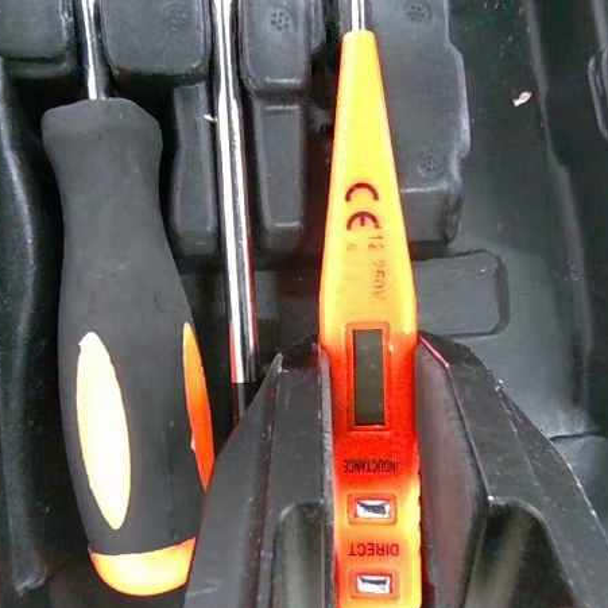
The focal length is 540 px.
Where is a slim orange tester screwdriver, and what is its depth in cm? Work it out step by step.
Position in the image: (360, 243)
Opposite edges: (319, 325), (416, 322)
Apparent span = √((416 - 319)² + (325 - 322)²) = 97 px
True span ≈ 1.6 cm
Distance from the camera = focal length × true span / apparent span = 540 × 1.6 / 97 = 8.9 cm
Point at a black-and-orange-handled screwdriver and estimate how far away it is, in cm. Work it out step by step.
Position in the image: (122, 390)
Opposite edges: (61, 304), (182, 288)
Apparent span = √((182 - 61)² + (304 - 288)²) = 122 px
True span ≈ 2.0 cm
Distance from the camera = focal length × true span / apparent span = 540 × 2.0 / 122 = 8.9 cm
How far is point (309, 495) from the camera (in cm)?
5.9
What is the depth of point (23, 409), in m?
0.085
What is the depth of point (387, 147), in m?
0.092
